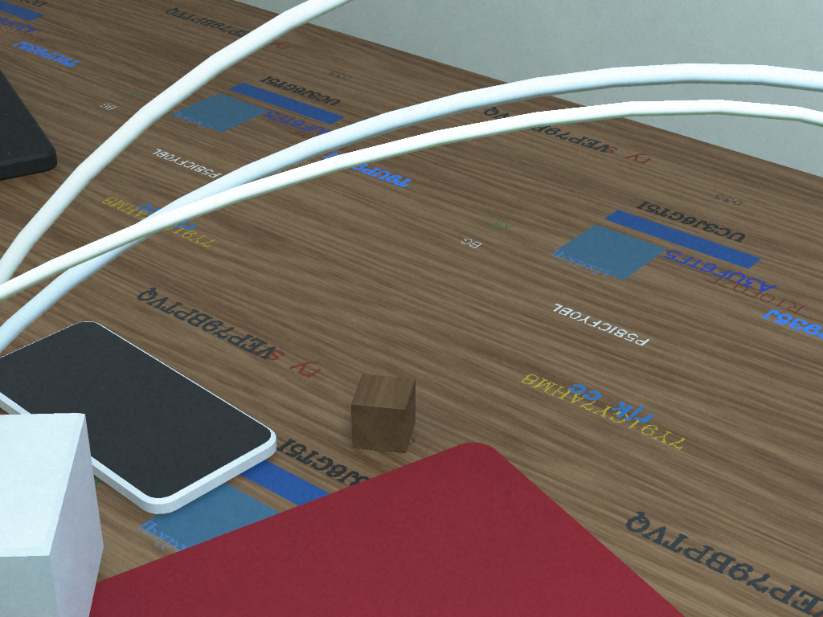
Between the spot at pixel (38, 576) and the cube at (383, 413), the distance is 7.4 inches.
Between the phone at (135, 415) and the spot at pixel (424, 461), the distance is 5.0 inches.
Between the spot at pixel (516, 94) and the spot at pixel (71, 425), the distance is 8.1 inches.
